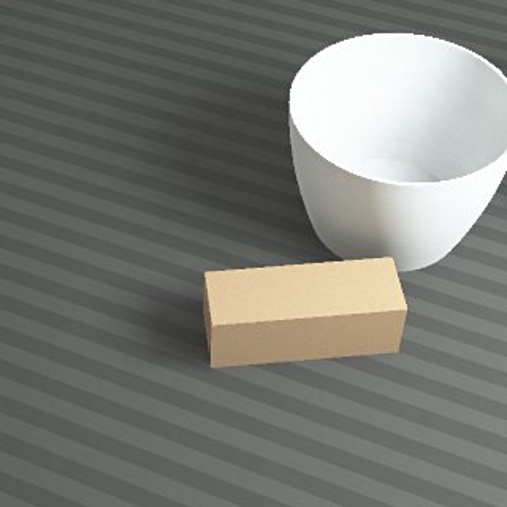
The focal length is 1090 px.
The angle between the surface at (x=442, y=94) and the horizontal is 81°.
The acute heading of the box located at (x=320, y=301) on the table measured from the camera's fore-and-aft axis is 80°.
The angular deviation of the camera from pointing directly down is 41°.
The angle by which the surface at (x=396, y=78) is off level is 82°.
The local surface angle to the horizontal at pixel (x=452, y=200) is 85°.
